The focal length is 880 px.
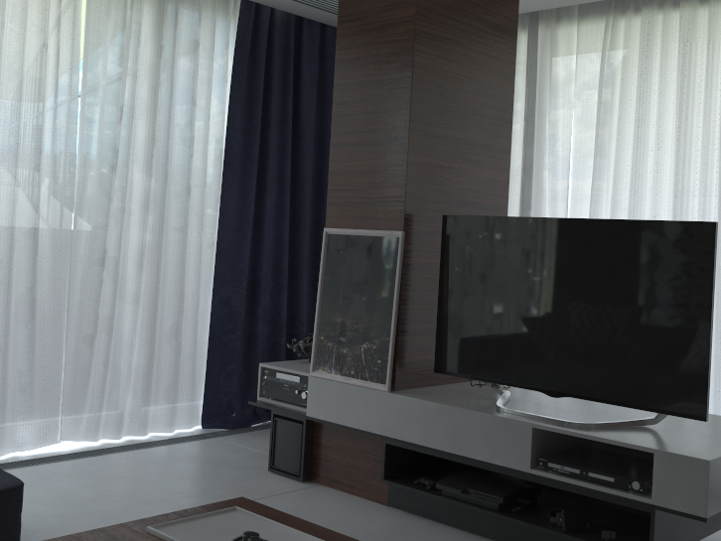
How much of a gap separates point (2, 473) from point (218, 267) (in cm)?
229

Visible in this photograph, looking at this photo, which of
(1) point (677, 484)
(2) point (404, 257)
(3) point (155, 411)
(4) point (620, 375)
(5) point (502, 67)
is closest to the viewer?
(1) point (677, 484)

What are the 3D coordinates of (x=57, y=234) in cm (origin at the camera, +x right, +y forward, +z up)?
(-153, 449, 18)

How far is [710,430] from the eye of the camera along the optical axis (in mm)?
3356

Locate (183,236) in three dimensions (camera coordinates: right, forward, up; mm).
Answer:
(-1001, 4991, 193)

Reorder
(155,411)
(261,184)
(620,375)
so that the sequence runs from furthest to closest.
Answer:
(261,184), (155,411), (620,375)

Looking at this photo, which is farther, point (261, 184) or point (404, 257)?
point (261, 184)

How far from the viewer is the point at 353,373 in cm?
400

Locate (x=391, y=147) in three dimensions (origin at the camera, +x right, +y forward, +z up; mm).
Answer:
(140, 3908, 553)

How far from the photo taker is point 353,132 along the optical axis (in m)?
4.08

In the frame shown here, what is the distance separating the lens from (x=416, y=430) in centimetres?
371

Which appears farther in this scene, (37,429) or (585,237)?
(37,429)

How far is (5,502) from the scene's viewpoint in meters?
2.91

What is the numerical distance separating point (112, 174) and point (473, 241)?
2.01 m

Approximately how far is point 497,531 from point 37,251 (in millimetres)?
2566

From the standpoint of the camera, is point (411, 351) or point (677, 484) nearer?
point (677, 484)

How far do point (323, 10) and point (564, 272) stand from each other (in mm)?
2634

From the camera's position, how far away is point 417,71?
385 cm

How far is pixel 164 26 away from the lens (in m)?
4.80

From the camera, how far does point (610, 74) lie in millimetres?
4773

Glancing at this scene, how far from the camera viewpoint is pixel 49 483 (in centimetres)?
398

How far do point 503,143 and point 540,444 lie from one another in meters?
1.63

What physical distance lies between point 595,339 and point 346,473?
4.50ft
